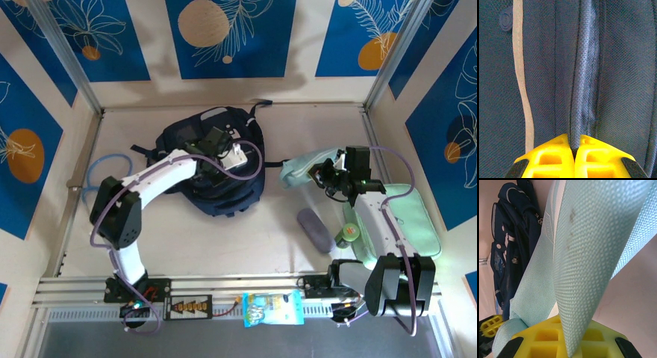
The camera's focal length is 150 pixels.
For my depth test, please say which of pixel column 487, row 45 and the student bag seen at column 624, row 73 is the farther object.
pixel column 487, row 45
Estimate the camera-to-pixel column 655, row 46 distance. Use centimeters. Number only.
8.2
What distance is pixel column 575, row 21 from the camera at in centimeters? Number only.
7.3
